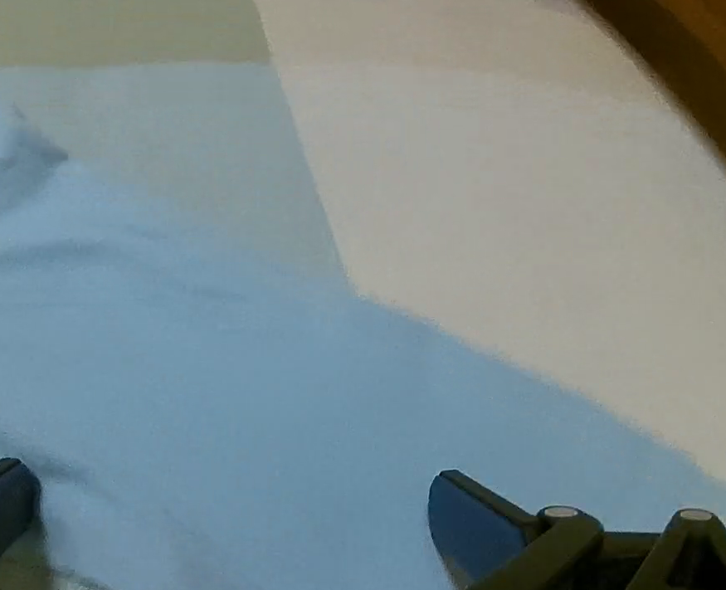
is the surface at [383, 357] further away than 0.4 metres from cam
no
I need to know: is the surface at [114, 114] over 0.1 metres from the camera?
yes
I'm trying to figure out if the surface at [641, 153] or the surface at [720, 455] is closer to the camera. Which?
the surface at [720, 455]
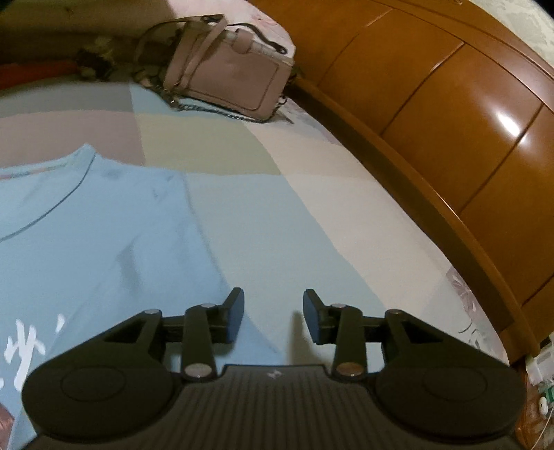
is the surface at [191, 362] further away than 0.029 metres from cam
yes
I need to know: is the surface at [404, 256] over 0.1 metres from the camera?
yes
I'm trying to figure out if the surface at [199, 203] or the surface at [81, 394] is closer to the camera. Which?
the surface at [81, 394]
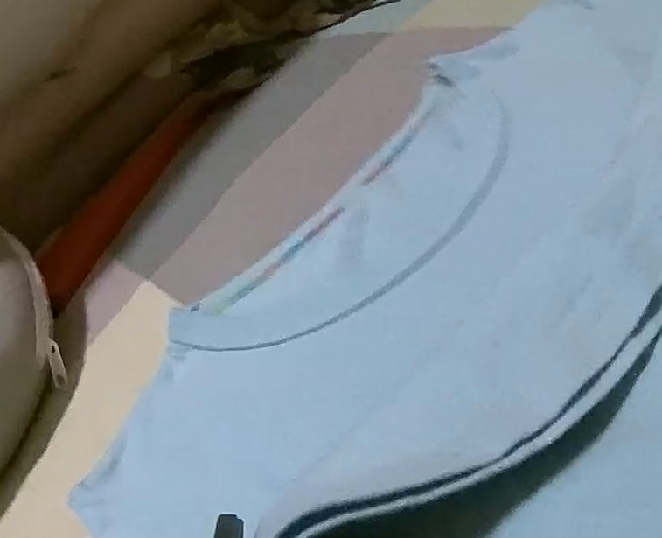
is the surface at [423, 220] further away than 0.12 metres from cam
yes
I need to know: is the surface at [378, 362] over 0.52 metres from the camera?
no
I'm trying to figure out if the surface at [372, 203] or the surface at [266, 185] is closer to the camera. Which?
the surface at [372, 203]
